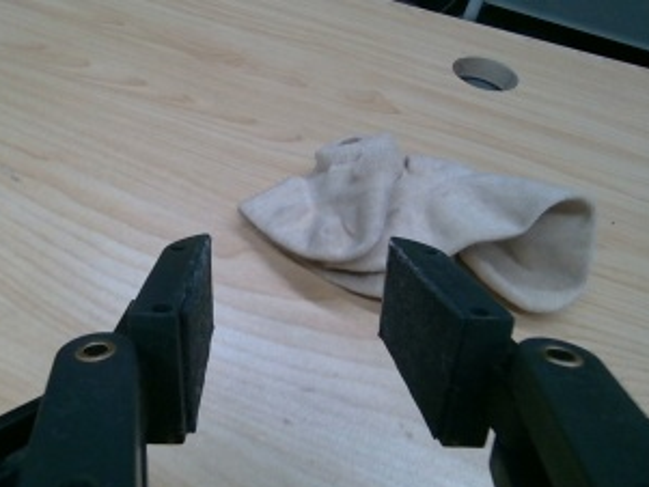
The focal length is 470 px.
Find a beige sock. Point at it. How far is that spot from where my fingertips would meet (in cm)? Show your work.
Where the fingertips would meet: at (297, 285), depth ≈ 11.2 cm
Beige sock: at (376, 195), depth ≈ 20.6 cm
Ahead = object depth − fingertip depth = 20.6 − 11.2 = 9.4 cm
Right of the fingertips ≈ 4.2 cm
Down from the fingertips ≈ -3.4 cm
Straight-line distance = √(ahead² + right² + down²) = √(9.4² + 4.2² + (-3.4)²) = 10.8 cm
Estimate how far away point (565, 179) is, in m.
0.285
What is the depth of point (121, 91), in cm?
31.5
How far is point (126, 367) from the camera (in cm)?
6.5
